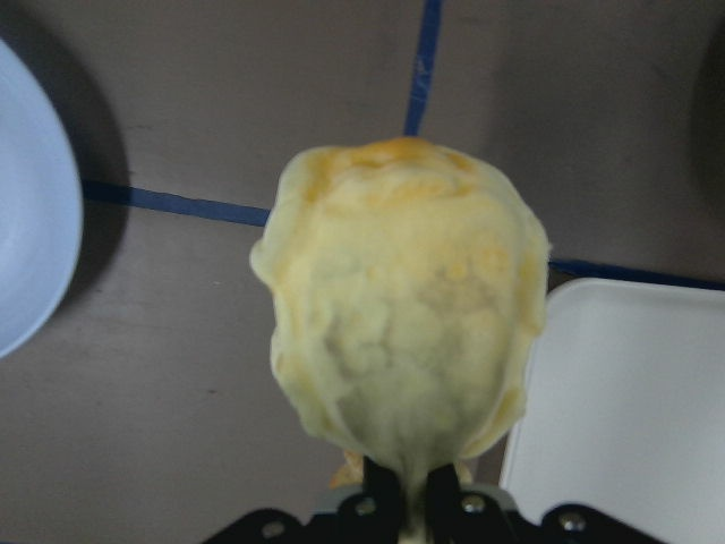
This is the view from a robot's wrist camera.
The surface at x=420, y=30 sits 27.4 cm from the camera.
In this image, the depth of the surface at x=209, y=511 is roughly 34.1 cm.
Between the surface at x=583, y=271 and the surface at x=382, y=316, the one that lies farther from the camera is the surface at x=583, y=271.
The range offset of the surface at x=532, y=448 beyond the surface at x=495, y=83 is 5.6 cm.
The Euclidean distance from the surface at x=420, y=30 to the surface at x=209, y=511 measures 31.7 cm.
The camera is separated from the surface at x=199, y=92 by 27.5 cm.
